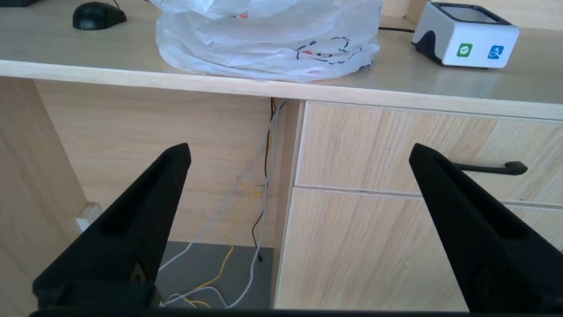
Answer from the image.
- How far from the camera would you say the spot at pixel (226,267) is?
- Approximately 109.1 centimetres.
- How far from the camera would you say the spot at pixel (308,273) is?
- Approximately 50.7 centimetres.
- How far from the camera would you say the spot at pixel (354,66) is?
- Approximately 31.5 centimetres.
